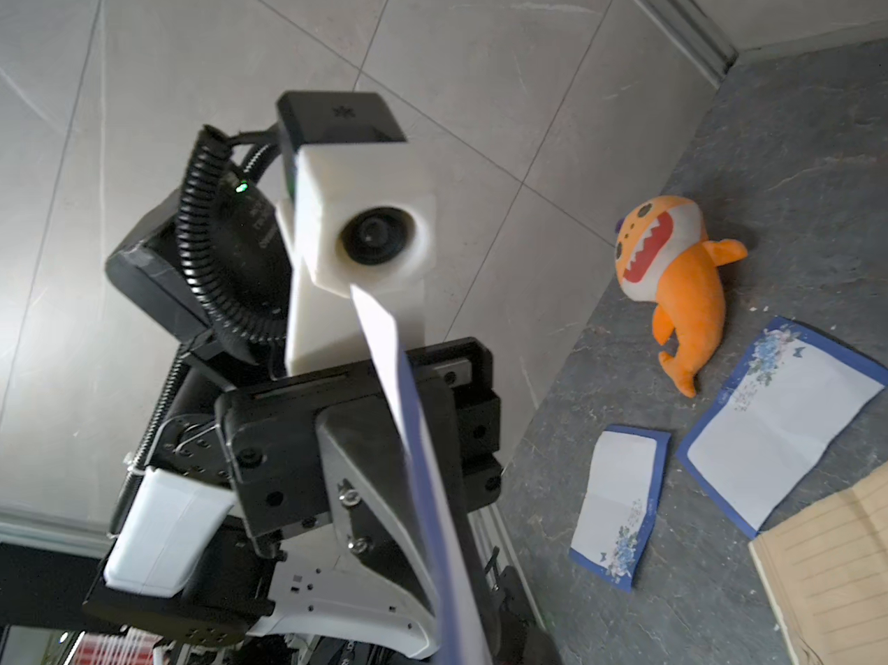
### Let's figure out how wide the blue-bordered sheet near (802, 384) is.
4.4 inches

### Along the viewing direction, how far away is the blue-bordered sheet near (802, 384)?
16.6 inches

